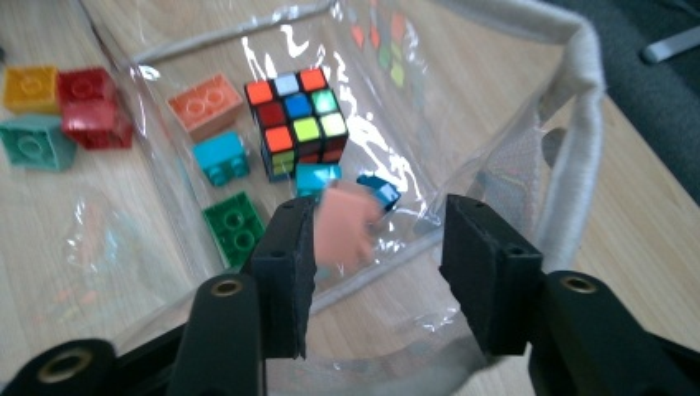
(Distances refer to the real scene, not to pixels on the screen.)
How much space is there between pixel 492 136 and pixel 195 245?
26.5 centimetres

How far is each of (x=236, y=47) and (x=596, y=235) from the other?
1.157 feet

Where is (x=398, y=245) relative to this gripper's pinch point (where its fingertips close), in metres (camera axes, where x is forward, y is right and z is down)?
(0.165, 0.029, 0.027)

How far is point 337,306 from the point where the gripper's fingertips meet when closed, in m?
0.162

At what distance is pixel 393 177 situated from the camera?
0.296 metres

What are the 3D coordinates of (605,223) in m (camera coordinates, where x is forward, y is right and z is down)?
(0.312, 0.225, 0.021)

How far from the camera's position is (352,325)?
25.5 centimetres

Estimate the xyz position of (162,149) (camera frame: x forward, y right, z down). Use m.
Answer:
(0.275, -0.143, -0.038)

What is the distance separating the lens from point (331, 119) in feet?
0.784

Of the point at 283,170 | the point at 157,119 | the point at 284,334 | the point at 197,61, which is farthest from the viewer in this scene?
the point at 197,61

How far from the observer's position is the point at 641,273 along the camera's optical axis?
30.2 centimetres

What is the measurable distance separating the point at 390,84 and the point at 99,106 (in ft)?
0.745

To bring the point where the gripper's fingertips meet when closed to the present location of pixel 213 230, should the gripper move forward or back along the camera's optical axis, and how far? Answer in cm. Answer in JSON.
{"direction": "forward", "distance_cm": 12.7}

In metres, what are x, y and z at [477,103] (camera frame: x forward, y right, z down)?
(0.333, 0.120, -0.089)

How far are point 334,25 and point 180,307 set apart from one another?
0.273 m

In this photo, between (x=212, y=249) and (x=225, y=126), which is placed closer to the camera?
(x=212, y=249)

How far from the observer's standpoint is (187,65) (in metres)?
0.300

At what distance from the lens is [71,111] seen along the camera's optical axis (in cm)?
24.3

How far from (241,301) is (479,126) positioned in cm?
30.7

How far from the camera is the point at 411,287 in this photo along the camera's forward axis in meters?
0.270

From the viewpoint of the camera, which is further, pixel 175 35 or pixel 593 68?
pixel 175 35

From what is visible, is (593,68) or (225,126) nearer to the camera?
(593,68)

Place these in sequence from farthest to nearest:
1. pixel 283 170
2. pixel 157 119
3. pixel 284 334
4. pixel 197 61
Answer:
1. pixel 197 61
2. pixel 157 119
3. pixel 283 170
4. pixel 284 334

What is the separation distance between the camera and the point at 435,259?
0.915 feet

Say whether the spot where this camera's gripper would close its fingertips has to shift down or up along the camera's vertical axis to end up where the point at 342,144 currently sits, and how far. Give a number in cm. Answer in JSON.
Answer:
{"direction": "up", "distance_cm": 4.6}

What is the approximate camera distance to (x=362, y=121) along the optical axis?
1.009 ft

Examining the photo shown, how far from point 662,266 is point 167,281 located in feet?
1.317
